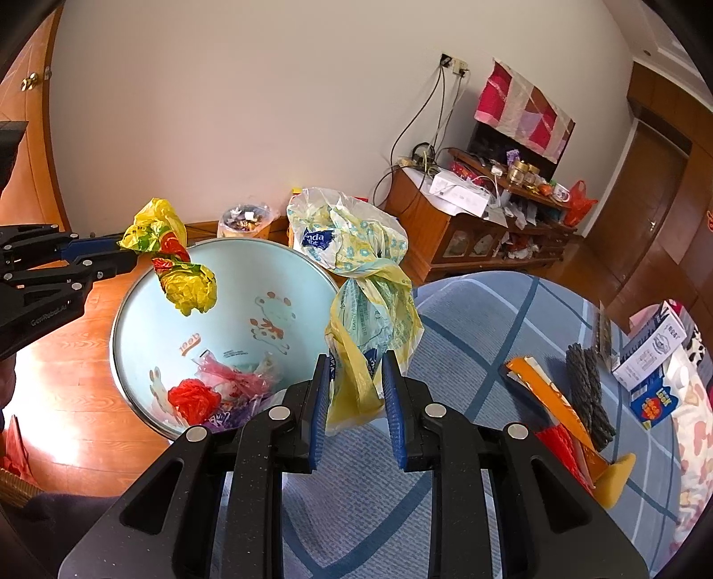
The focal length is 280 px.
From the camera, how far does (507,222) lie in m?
1.170

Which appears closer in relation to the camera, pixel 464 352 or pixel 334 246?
pixel 334 246

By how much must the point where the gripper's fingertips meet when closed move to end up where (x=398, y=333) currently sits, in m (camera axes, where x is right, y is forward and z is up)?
(0.021, 0.003, 0.017)

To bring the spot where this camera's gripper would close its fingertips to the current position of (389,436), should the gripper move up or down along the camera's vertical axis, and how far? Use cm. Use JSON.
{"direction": "down", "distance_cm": 5.6}

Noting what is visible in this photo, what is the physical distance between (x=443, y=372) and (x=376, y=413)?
4.29 inches

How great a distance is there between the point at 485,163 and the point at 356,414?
4.957 feet

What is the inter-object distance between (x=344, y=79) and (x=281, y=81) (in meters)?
0.271

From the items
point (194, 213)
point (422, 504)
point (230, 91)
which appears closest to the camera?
point (422, 504)

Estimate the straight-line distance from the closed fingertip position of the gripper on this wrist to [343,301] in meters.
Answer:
0.035

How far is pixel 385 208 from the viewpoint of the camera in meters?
1.470

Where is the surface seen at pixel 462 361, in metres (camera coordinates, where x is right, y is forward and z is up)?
(0.093, 0.216, -0.058)

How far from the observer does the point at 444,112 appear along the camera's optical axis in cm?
115.8

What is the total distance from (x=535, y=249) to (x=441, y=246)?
2.950ft

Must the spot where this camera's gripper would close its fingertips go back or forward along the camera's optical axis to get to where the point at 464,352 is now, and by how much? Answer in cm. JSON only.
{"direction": "forward", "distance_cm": 9.4}

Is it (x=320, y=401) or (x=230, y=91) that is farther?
(x=230, y=91)

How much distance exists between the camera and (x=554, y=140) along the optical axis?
1229 mm

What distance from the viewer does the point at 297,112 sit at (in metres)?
0.989

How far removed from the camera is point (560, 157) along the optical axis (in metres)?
1.352

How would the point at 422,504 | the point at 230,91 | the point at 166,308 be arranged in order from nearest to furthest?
the point at 422,504, the point at 166,308, the point at 230,91

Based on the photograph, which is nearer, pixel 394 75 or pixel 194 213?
pixel 394 75

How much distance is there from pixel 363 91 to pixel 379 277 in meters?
1.244

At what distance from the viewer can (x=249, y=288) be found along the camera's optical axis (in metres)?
0.329

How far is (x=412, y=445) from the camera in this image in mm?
67

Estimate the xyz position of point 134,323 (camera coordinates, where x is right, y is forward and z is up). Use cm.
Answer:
(-20.5, 19.8, -2.9)

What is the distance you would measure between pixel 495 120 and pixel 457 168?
0.358m

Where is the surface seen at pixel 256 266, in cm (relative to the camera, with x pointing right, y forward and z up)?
(-11.3, 30.9, 3.0)

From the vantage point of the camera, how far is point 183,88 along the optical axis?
0.715 m
